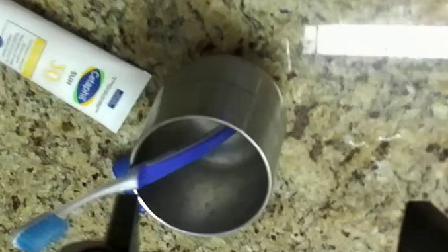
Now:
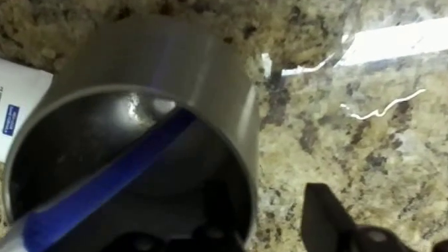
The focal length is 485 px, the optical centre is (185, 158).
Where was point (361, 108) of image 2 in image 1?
[356, 140]
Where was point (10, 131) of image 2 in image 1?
[113, 105]
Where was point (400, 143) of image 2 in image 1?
[377, 167]
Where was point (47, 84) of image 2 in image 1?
[145, 80]
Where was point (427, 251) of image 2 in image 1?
[381, 241]
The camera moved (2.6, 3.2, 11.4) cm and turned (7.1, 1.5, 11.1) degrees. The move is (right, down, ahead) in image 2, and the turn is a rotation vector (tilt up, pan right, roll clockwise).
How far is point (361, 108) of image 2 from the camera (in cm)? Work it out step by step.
Match in image 1: (356, 140)
Lens distortion: small
Corrected for the turn = (356, 140) rotated by (-7.1, -1.5, -11.1) degrees = (341, 169)
Shift in y = 169 − 108 = 61 px
Pixels from centre = 169 − 158 = 11 px
Depth = (focal length × move down − pixels from centre × move ahead) / shift = (485 × 3.2 − 11 × 11.4) / 61 = (1552 − 125.4) / 61 = 1426.6 / 61 = 23.4 cm
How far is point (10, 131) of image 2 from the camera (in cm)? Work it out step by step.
Match in image 1: (113, 105)
Lens distortion: small
Corrected for the turn = (113, 105) rotated by (-7.1, -1.5, -11.1) degrees = (97, 181)
Shift in x = 97 − 10 = 87 px
Pixels from centre = 97 − 185 = -88 px
Depth = (focal length × move right − pixels from centre × move ahead) / shift = (485 × 2.6 − (-88) × 11.4) / 87 = (1261 − (-1003.2)) / 87 = 2264.2 / 87 = 26.0 cm
